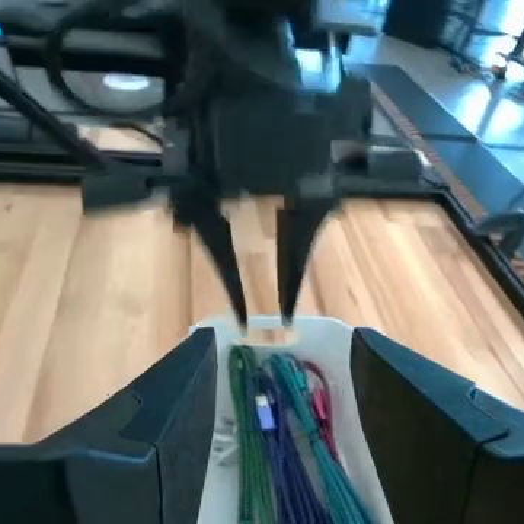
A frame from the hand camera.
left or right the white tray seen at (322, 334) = Right
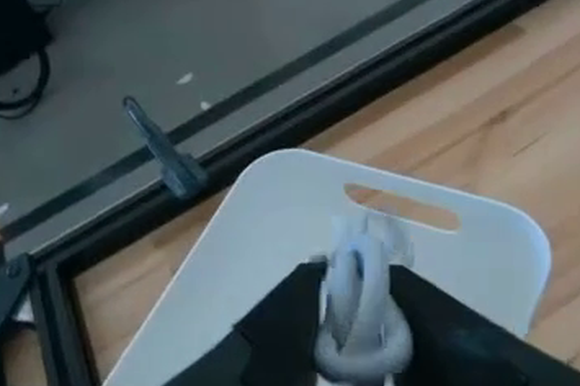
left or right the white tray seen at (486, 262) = Right
